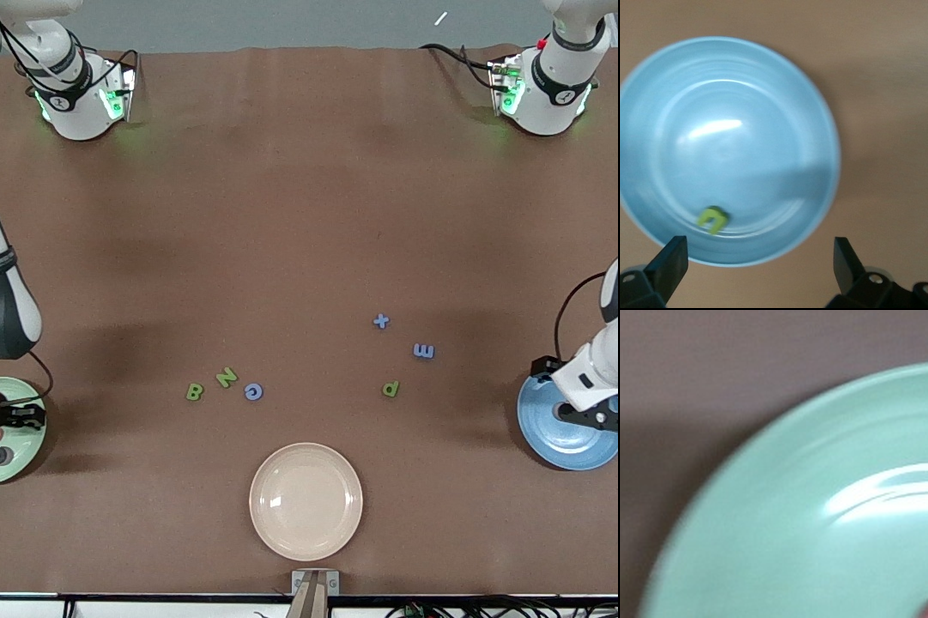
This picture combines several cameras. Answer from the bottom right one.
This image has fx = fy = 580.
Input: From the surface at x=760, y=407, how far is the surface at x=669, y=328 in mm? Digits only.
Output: 39
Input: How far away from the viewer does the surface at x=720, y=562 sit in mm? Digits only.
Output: 180
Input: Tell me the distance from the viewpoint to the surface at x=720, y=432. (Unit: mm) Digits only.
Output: 191
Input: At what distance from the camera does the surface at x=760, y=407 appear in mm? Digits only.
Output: 192
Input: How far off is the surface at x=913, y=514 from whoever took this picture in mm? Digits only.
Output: 191
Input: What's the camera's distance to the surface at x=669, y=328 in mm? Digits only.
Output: 189
